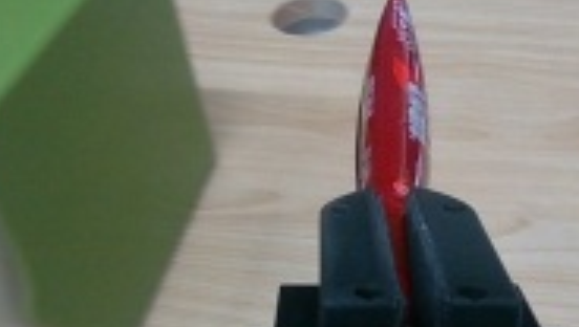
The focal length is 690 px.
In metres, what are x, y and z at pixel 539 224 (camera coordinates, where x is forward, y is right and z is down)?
(0.301, 0.113, 0.028)

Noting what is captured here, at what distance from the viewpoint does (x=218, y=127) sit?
0.383m

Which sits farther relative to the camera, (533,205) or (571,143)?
(571,143)

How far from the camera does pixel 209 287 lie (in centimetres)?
29.8

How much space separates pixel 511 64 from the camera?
39.3 centimetres

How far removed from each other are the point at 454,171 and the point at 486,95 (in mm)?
64

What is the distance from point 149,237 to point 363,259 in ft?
0.700

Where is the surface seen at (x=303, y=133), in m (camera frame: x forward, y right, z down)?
(0.369, 0.008, -0.015)

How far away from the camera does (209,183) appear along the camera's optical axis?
0.348 m

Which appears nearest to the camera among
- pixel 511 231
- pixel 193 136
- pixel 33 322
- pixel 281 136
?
pixel 33 322

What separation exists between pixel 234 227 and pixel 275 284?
0.041 m

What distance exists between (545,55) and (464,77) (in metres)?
0.052

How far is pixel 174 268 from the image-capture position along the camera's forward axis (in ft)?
1.014

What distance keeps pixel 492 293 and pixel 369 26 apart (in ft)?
1.248

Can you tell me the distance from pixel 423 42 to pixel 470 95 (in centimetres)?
6.0

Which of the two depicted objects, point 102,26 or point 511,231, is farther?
point 511,231

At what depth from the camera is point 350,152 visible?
35.3cm

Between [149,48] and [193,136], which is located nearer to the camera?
[149,48]

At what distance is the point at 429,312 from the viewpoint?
7.9 cm

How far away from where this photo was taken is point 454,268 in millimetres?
82

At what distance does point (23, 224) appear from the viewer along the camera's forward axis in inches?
8.09

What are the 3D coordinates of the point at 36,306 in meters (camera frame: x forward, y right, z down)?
(0.214, -0.079, 0.045)

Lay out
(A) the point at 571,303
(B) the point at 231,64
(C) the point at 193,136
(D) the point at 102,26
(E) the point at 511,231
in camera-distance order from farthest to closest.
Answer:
(B) the point at 231,64, (C) the point at 193,136, (E) the point at 511,231, (A) the point at 571,303, (D) the point at 102,26
